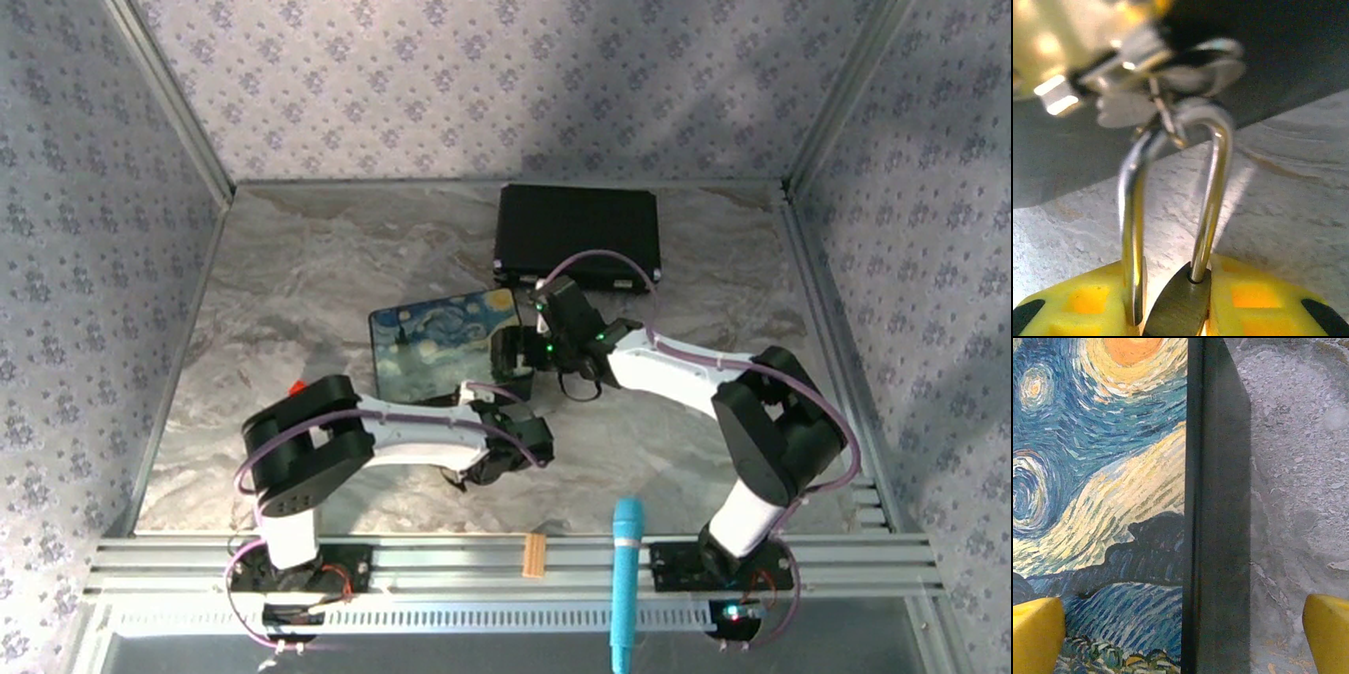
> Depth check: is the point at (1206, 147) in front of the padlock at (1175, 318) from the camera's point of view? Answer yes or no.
no
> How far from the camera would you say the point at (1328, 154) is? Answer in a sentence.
That's 8.2 centimetres.
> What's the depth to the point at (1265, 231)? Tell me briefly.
8.9 centimetres, roughly.
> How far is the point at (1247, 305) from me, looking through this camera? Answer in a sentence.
That's 7.1 centimetres.
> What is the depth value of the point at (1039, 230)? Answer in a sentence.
The depth is 13.2 centimetres.
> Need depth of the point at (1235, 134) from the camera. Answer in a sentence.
The depth is 9.3 centimetres.
